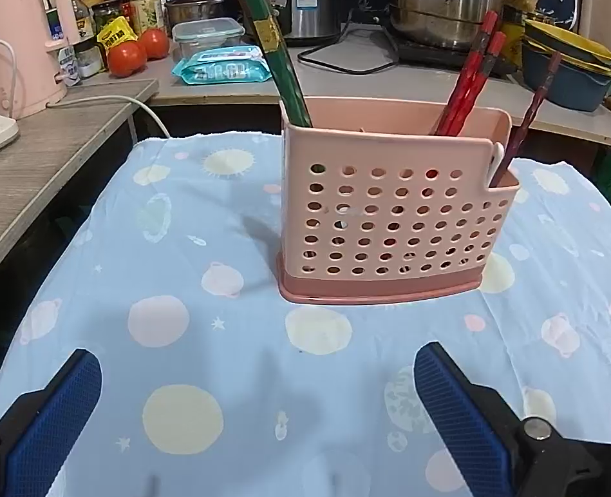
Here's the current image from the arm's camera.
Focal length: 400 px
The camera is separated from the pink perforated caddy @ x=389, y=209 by 26.4 cm.
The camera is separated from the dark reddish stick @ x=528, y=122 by 27.9 cm.
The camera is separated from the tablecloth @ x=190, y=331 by 28.4 cm.
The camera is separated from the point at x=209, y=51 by 67.9 cm.
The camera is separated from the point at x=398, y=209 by 26.8 cm.
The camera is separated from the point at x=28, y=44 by 45.6 cm.
